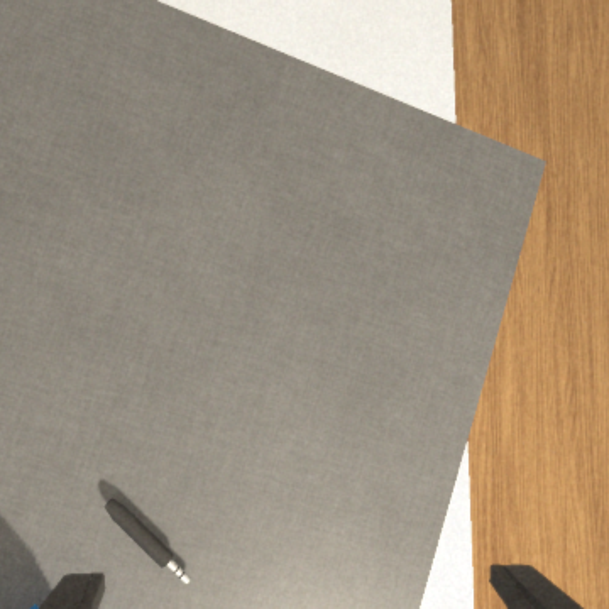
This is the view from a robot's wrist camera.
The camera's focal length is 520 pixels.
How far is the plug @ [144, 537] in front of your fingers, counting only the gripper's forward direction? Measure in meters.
0.113 m more.
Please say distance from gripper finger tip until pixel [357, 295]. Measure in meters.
0.169 m in a straight line.
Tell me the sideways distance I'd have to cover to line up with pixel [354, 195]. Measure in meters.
My estimate is 0.045 m to the right.
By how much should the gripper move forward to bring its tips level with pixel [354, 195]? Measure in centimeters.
Close to 16.7 cm.
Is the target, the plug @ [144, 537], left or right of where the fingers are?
I'd say left.
